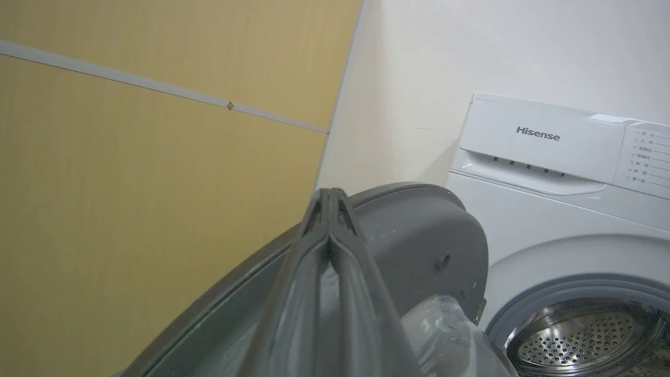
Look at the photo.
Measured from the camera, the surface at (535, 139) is thirty-six centimetres away.
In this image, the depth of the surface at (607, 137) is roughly thirty-two centimetres.
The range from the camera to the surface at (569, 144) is thirty-four centimetres.
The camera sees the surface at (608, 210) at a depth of thirty-three centimetres.
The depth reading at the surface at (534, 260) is thirty-eight centimetres.
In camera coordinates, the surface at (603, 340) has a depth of fifty-nine centimetres.
